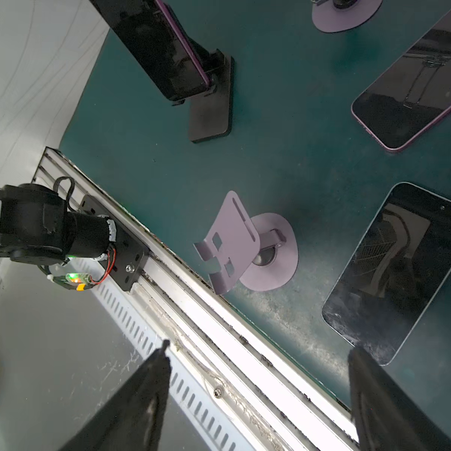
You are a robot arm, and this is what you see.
Question: Scanning sideways across the image, starting from which edge, right or left, would the purple stand near (332, 19) turn up later?
Answer: left

Question: If the dark phone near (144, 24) is the target, is a rightward correction in the camera view the wrong move?
Answer: yes

Question: If the left and right halves of the photo were swapped, would the dark phone end up in the right half?
Answer: yes

